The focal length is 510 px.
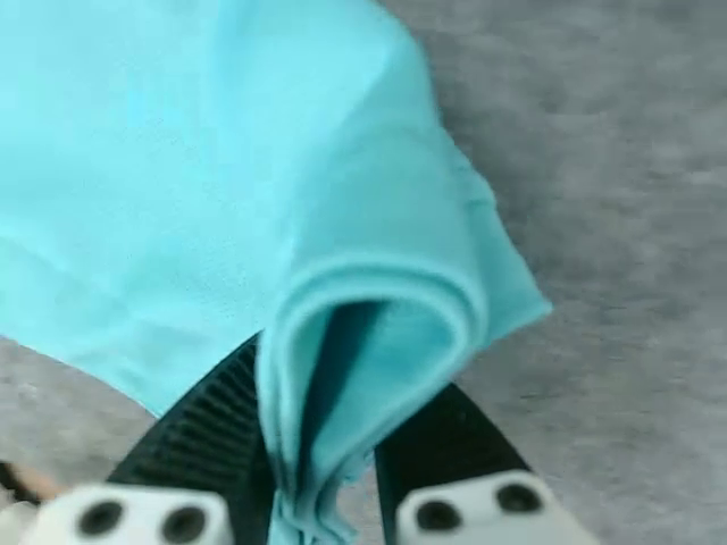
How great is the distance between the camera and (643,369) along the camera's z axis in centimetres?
19.3

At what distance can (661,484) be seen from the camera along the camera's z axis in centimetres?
22.4

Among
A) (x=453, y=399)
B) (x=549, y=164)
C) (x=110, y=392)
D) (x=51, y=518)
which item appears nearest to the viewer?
(x=51, y=518)

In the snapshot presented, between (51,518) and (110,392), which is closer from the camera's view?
(51,518)

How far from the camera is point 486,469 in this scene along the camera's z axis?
0.279 feet

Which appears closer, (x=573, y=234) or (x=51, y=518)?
(x=51, y=518)

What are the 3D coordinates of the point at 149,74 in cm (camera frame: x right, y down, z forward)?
(-5.8, -5.4, 14.6)

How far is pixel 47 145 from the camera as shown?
0.159 m

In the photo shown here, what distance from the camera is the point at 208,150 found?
15.5 centimetres

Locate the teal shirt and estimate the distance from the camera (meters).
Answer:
[228,170], 0.156 meters

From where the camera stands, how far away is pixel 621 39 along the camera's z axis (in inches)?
5.47

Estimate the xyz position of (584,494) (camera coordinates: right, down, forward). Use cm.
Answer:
(10.1, 10.2, 23.0)

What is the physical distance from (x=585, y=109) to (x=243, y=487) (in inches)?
5.25

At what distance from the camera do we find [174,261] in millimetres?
174

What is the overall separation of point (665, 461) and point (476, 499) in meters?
0.187

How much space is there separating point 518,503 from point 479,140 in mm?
108

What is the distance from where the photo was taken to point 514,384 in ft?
0.662
